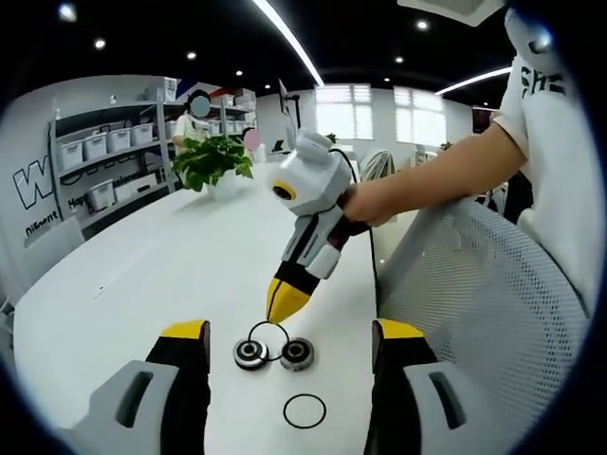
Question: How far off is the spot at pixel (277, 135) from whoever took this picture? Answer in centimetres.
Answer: 540.2

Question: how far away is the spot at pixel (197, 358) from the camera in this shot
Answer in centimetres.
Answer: 6.6

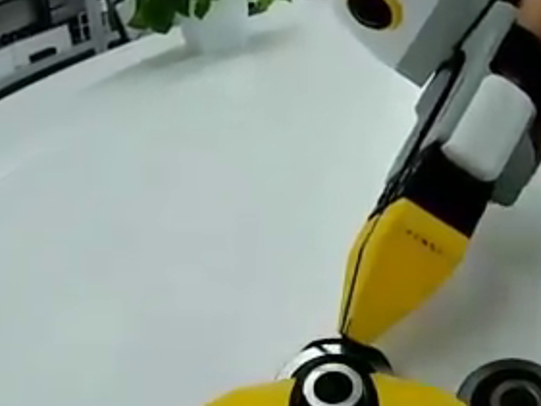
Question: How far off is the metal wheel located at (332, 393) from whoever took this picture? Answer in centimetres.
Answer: 12.6

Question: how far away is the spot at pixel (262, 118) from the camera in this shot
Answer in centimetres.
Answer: 39.9

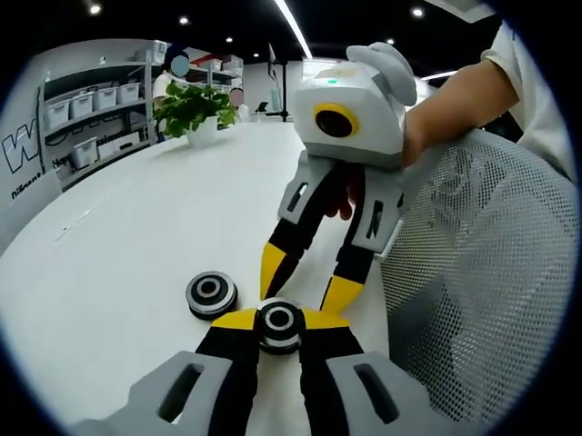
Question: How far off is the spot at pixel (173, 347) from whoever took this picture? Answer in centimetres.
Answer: 10.5

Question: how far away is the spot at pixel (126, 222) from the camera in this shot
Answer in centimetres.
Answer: 24.4

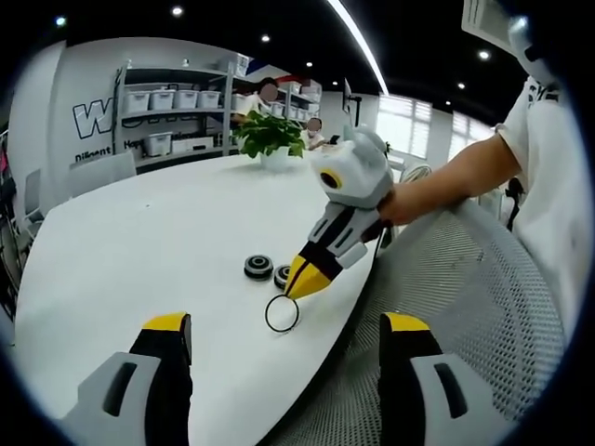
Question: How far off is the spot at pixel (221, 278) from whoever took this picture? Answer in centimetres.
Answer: 27.4

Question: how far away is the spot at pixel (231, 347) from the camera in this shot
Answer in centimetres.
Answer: 17.8

